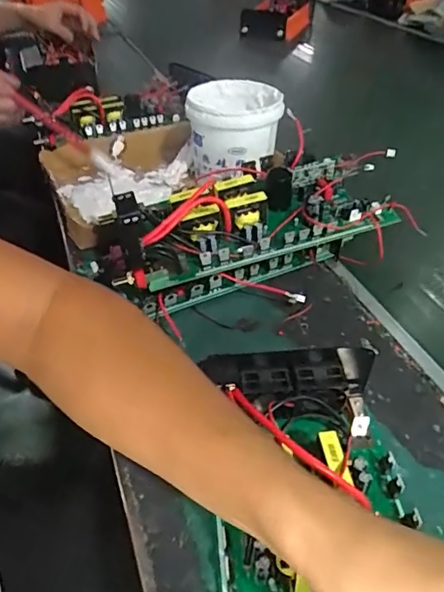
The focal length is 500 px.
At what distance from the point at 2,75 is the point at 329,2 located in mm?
1529

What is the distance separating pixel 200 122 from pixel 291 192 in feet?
0.57

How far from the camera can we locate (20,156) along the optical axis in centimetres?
117.3

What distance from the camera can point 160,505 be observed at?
13.97 inches

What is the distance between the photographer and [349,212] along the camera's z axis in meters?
0.51

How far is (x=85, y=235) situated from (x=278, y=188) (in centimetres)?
23.0

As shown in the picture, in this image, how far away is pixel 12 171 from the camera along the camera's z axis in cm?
118.5

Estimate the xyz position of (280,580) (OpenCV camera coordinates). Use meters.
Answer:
(0.035, 0.172, 0.309)

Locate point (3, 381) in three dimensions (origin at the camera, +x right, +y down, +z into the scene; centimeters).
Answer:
(-59.4, 23.2, 136.0)

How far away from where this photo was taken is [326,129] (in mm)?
1251

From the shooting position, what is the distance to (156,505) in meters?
0.35

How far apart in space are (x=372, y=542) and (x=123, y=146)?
671 millimetres

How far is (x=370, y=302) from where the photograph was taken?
0.52m

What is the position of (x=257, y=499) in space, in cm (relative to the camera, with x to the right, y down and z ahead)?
(1.7, 9.6, 24.0)

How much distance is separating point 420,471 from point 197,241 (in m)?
0.27

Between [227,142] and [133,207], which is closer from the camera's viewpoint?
[133,207]

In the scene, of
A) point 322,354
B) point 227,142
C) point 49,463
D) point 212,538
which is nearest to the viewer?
point 212,538

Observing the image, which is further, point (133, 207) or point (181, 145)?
point (181, 145)

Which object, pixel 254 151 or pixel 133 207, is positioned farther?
pixel 254 151

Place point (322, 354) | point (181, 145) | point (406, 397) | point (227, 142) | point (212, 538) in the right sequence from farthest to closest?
point (181, 145) > point (227, 142) > point (406, 397) > point (322, 354) > point (212, 538)

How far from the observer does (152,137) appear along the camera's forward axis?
0.78 meters

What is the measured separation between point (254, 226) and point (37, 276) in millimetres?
225

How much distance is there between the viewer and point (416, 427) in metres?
0.40
